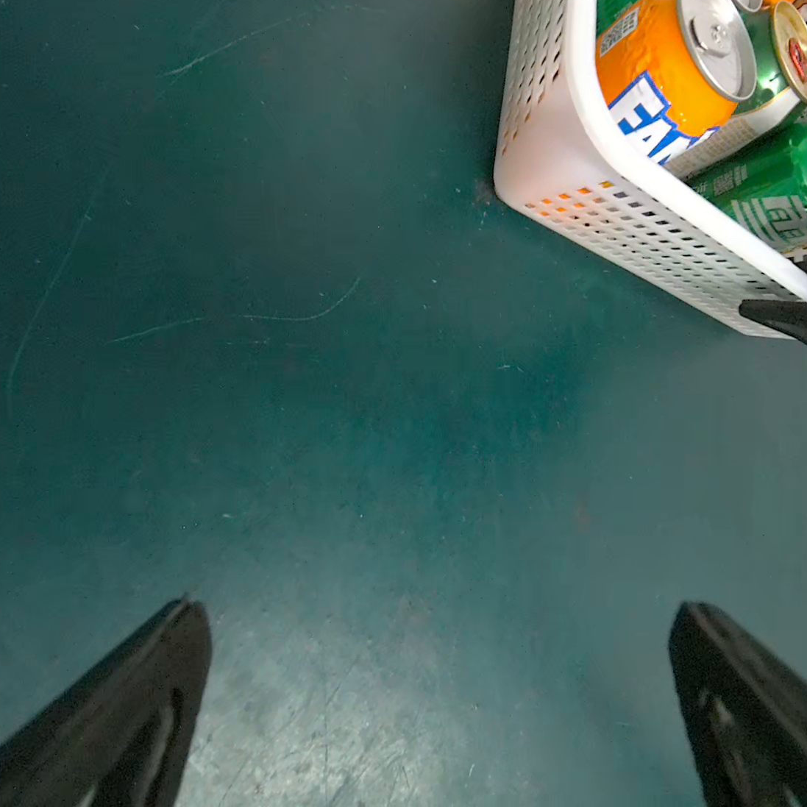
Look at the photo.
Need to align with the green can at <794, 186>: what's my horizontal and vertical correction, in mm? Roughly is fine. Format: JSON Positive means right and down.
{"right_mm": 192, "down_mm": -42}
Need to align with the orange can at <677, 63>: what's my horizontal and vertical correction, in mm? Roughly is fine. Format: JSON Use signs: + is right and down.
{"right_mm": 101, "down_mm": -96}
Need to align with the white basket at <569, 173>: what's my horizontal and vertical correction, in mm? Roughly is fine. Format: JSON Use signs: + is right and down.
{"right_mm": 59, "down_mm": -54}
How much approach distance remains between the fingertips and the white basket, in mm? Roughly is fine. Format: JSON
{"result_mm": 175}
